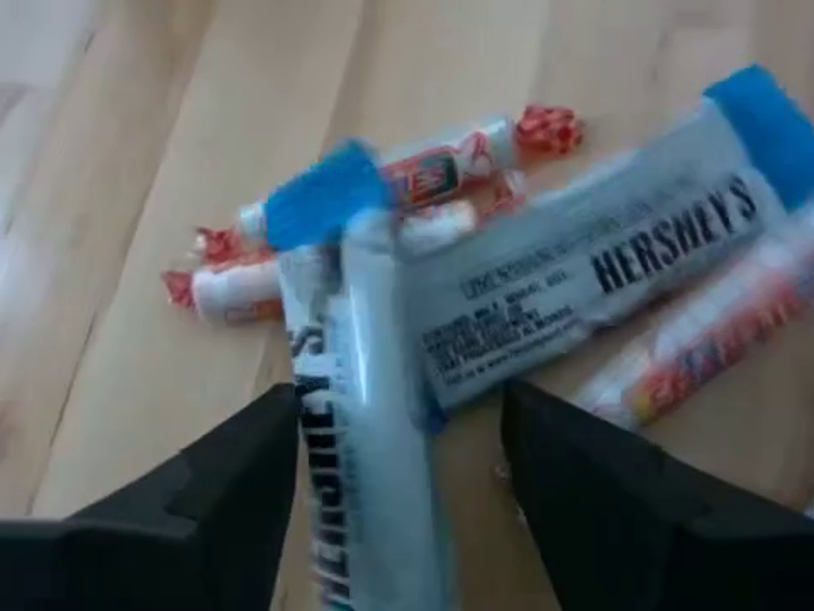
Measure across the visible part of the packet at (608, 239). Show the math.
Physical size ≈ 2.4 cm
Edges: (576, 184), (645, 301)
Size in pixels = sqrt((645 - 576)^2 + (301 - 184)^2) = 136 px
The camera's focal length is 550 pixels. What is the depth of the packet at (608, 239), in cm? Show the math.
Depth = focal length * physical size / size in pixels = 550 * 2.4 / 136 = 9.7 cm
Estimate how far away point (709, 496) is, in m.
0.063
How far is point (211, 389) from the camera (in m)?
0.123
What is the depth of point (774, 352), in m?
0.099
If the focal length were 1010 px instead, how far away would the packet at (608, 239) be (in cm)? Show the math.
Depth = focal length * physical size / size in pixels = 1010 * 2.4 / 136 = 17.8 cm
